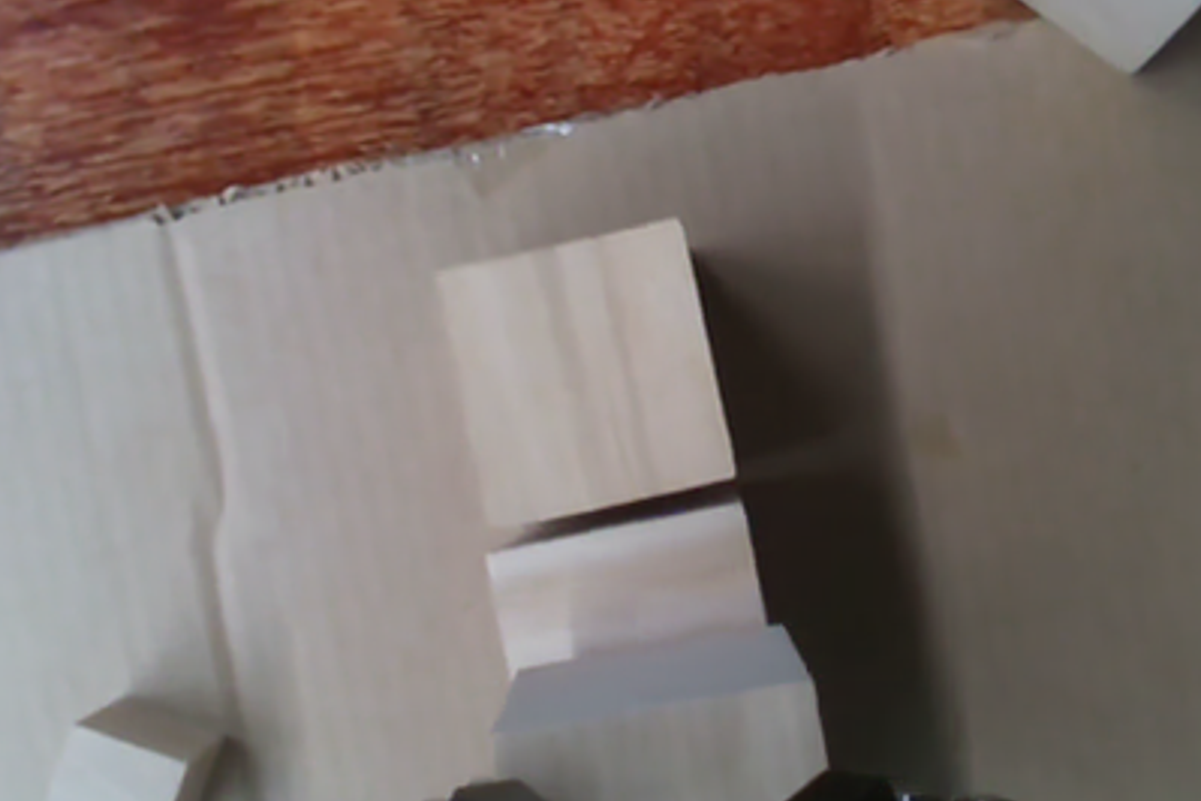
Measured across, the block at (x=576, y=326) comes to 57 mm.
The direct distance between the block at (x=576, y=326) and the plain pale wooden cube at (x=636, y=582) works out to 60 mm.
